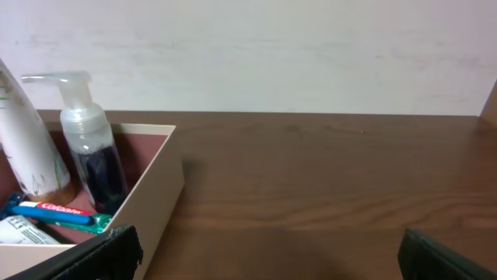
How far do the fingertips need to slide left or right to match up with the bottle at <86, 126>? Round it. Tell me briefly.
Probably 19 cm to the left.
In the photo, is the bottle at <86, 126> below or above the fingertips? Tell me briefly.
The bottle at <86, 126> appears above the fingertips in the photo.
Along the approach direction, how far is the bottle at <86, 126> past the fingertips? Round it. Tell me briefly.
Looks like 19 cm.
